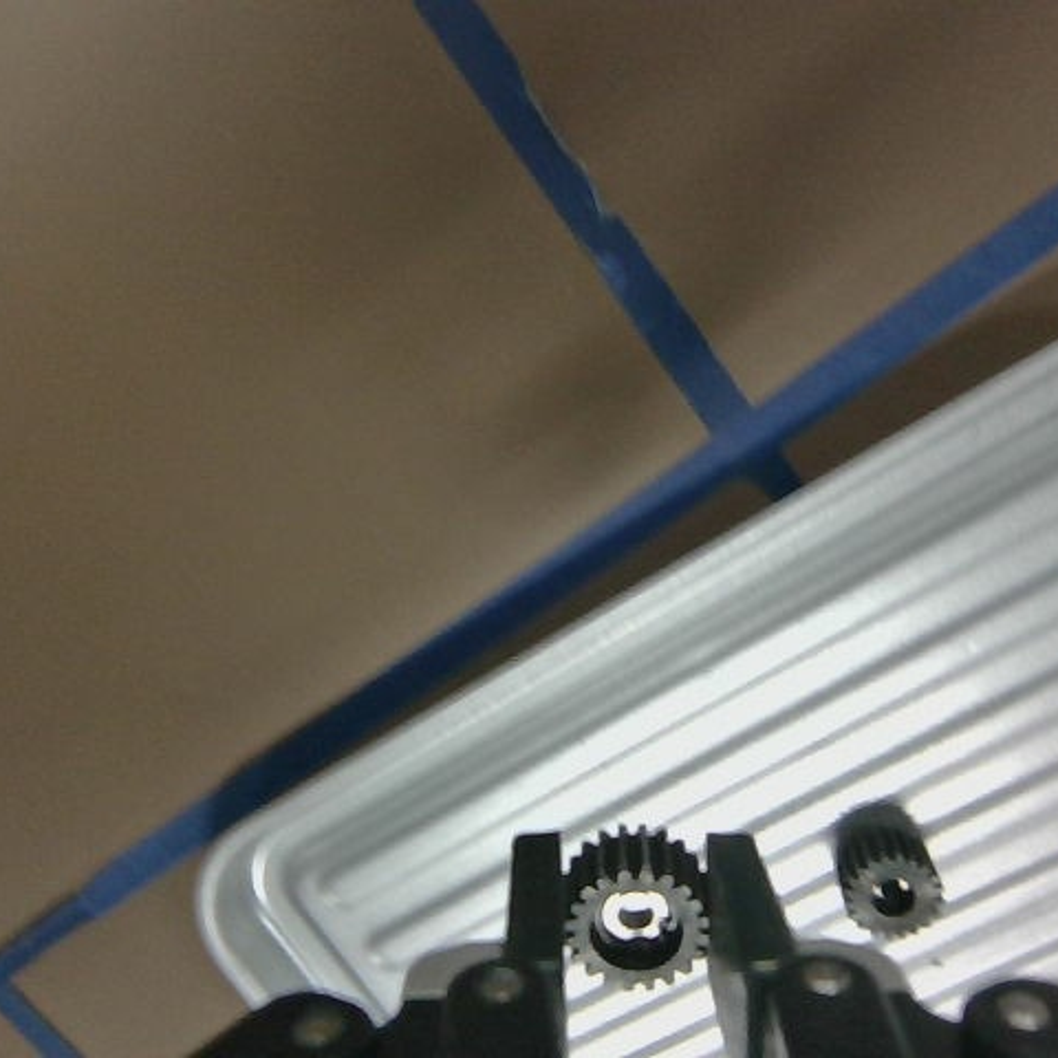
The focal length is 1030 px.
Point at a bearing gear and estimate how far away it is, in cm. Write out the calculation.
Position in the image: (638, 924)
Opposite edges: (569, 907), (704, 907)
Size in the image = 704 - 569 = 135 px
Physical size: about 1.8 cm
Distance = focal length * physical size / size in the image = 1030 * 1.8 / 135 = 13.7 cm
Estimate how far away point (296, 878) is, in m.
0.25
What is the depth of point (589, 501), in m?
0.22
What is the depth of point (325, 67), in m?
0.20
